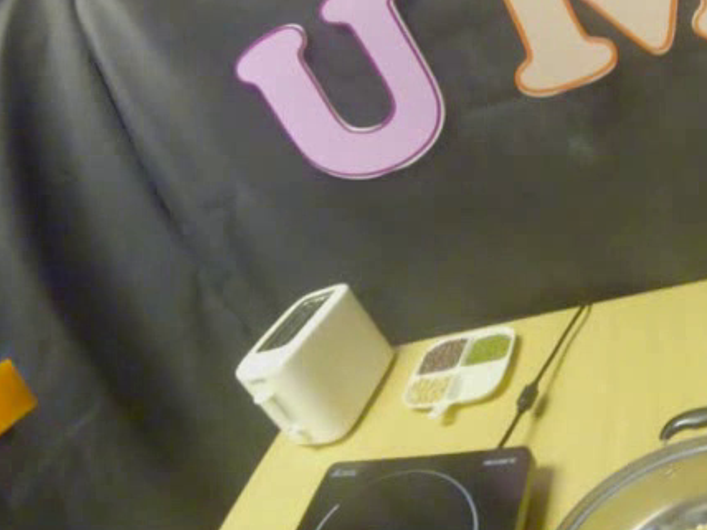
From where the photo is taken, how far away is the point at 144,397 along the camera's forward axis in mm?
881

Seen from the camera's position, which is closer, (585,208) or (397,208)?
(585,208)

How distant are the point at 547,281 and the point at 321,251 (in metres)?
0.338

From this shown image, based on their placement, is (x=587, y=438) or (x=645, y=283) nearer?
(x=587, y=438)

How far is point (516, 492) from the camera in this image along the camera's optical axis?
1.290ft

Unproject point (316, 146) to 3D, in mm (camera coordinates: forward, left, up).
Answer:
(711, 59, 180)

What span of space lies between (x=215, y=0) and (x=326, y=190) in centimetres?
36.0

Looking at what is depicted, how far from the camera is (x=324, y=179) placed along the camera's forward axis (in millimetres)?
739

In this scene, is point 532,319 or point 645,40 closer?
point 645,40

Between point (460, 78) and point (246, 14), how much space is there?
319 mm

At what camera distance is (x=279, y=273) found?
2.822ft

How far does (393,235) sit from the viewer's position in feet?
2.453

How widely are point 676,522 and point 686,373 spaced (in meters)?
0.231

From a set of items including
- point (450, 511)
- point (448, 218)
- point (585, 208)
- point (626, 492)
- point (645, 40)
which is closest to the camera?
point (626, 492)

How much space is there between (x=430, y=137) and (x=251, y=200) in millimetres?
296

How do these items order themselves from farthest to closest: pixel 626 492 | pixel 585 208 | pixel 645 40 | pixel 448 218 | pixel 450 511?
pixel 448 218, pixel 585 208, pixel 645 40, pixel 450 511, pixel 626 492

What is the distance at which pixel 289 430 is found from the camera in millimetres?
708

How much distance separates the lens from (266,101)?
70.4 centimetres

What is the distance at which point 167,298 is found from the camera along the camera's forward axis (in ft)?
2.859

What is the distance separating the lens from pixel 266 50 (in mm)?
669

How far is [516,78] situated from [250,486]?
711 mm

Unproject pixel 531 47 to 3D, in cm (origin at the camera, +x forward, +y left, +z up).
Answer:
(54.4, -17.6, 29.0)

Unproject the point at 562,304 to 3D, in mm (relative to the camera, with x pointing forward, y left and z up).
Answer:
(702, -292, -62)
